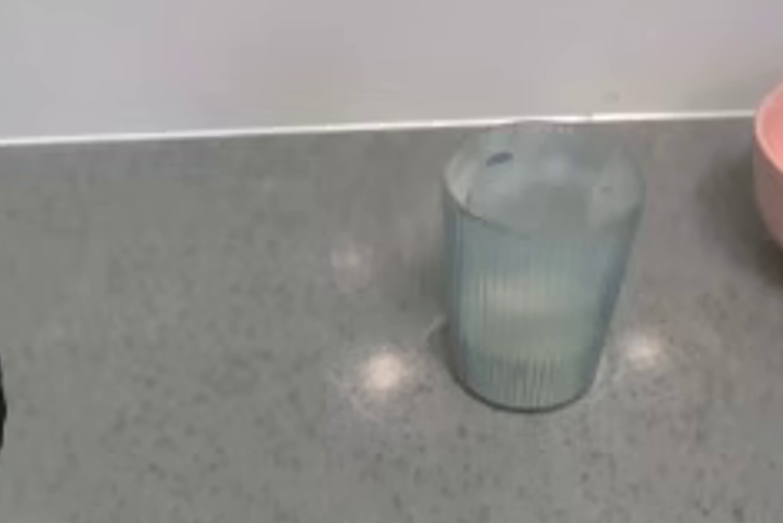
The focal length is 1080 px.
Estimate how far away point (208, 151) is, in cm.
67.5
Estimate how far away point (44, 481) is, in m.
0.488
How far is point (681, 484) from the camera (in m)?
0.463
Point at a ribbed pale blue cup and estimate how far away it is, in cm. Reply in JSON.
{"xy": [544, 184], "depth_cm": 48.8}
